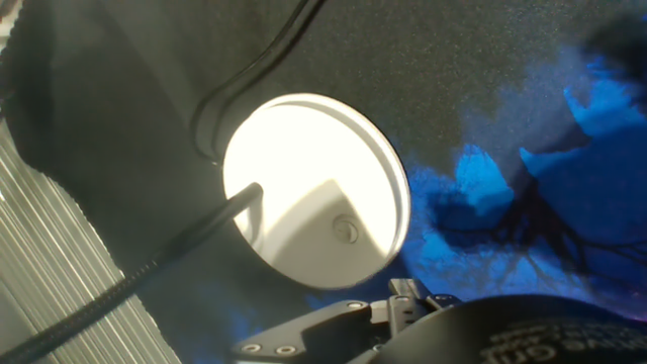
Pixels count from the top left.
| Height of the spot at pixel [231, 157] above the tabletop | 20 mm |
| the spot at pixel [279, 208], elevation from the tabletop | 25 mm |
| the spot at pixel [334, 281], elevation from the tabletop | 23 mm |
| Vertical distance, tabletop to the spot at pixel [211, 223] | 77 mm |
